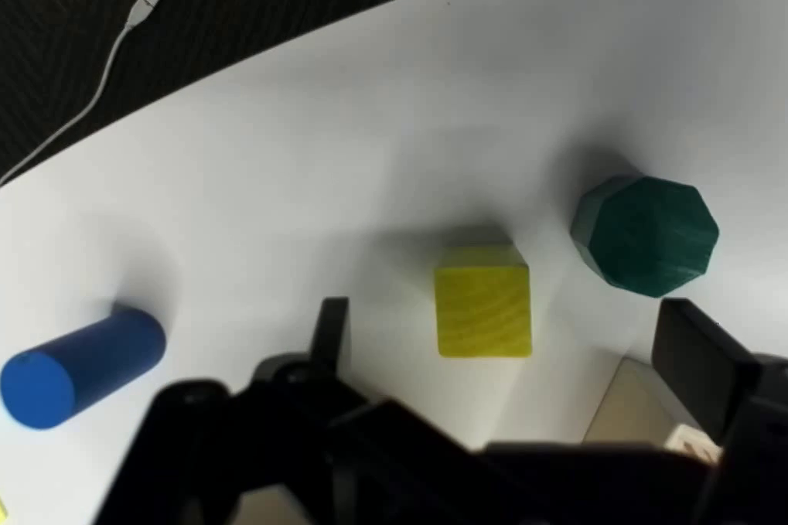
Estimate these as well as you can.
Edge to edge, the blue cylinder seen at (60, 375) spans 28 mm.
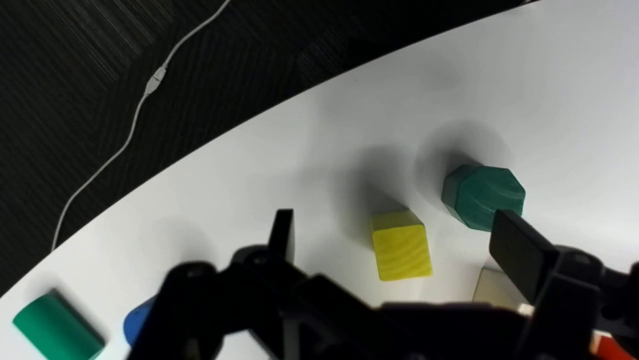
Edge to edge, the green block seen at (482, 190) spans 49 mm.
